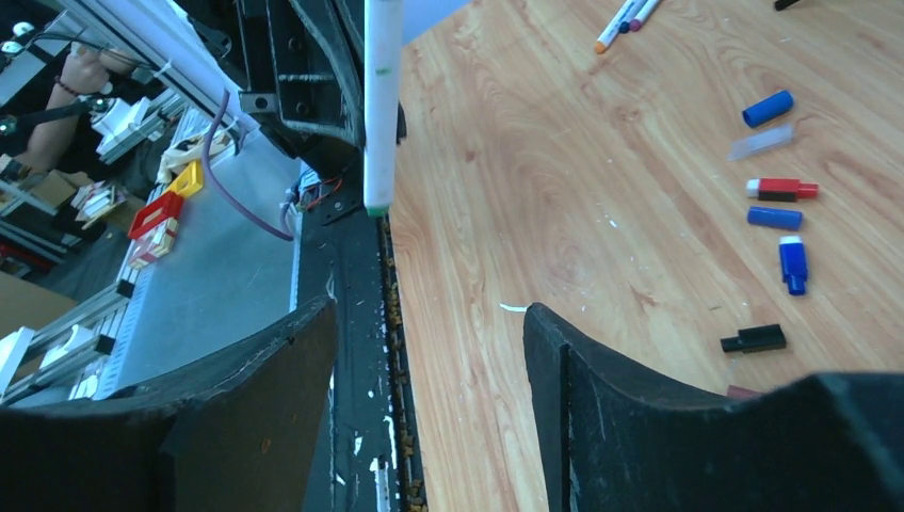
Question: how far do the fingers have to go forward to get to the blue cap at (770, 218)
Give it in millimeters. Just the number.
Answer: 136

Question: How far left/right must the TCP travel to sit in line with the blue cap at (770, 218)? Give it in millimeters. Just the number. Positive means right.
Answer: +226

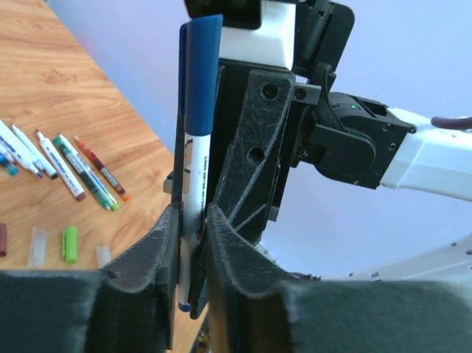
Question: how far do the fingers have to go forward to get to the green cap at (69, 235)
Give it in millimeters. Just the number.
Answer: 92

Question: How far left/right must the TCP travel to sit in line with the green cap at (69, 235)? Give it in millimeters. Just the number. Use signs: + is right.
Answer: -139

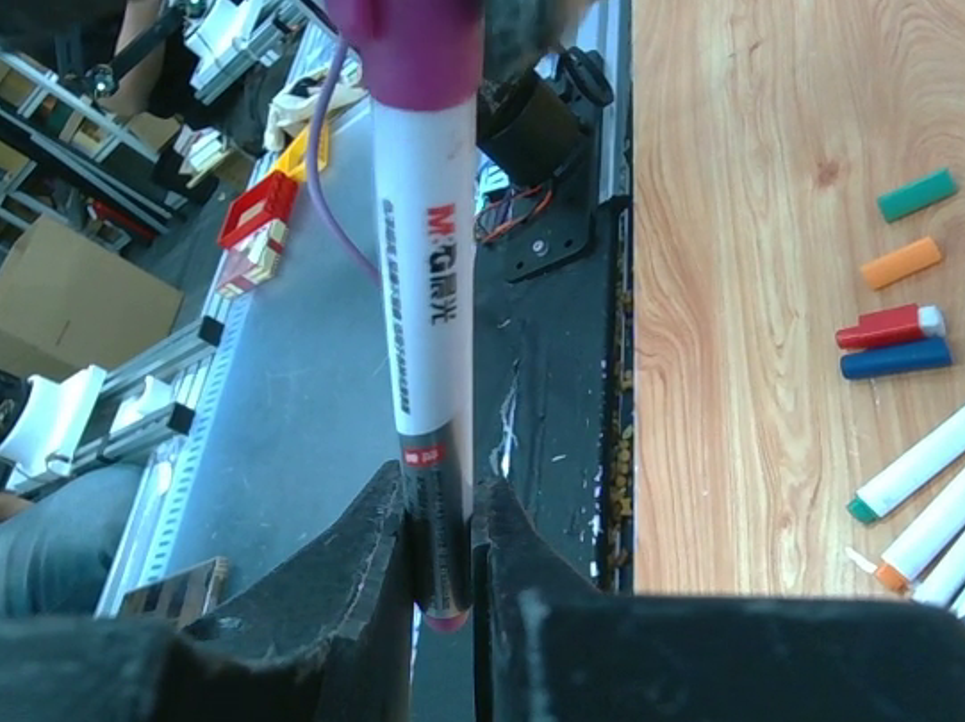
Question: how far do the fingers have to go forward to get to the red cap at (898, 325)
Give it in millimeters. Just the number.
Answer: 142

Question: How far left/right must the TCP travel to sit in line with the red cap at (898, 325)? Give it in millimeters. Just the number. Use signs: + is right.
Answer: +180

